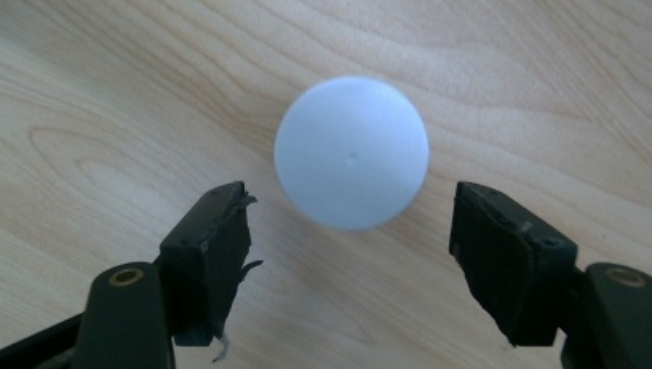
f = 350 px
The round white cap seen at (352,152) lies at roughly 8.9 centimeters from the camera.
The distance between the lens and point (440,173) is 14.4 centimeters.
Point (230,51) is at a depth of 13.1 centimeters.
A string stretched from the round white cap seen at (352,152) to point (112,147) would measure 10.6 centimeters.
